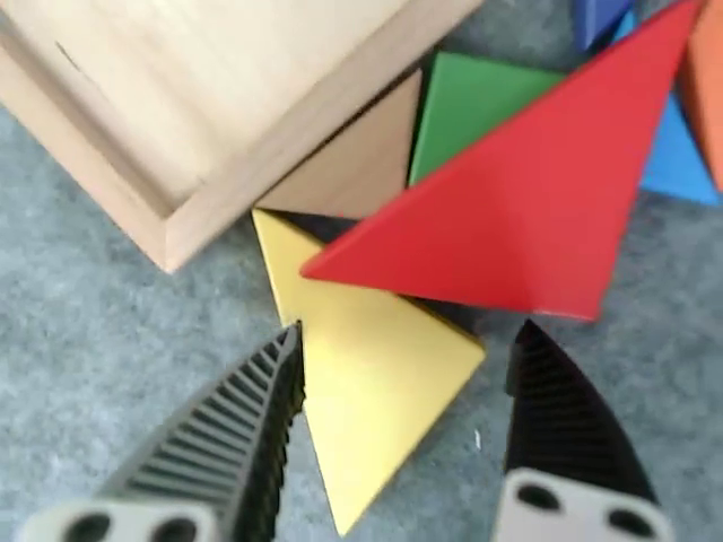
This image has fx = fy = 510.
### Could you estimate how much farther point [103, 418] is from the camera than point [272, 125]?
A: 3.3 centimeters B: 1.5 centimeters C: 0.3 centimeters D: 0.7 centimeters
A

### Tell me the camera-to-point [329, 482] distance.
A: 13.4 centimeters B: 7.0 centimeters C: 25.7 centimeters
A

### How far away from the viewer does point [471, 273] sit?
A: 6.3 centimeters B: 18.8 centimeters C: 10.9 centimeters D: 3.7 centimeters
C

